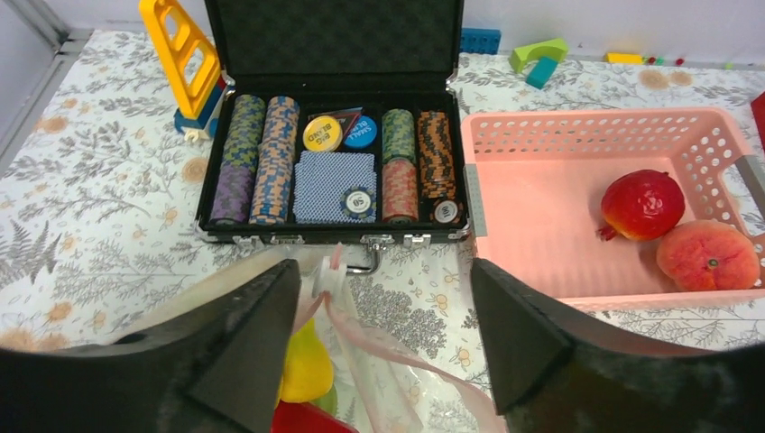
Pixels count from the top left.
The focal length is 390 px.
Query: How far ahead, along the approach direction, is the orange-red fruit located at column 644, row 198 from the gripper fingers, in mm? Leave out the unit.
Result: 187
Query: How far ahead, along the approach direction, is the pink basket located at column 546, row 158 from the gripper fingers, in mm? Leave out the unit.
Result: 291
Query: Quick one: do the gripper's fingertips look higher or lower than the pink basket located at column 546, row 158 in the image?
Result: Lower.
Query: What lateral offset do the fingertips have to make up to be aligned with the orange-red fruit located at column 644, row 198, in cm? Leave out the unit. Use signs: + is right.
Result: 26.2
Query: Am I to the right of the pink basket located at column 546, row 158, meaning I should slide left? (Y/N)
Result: N.
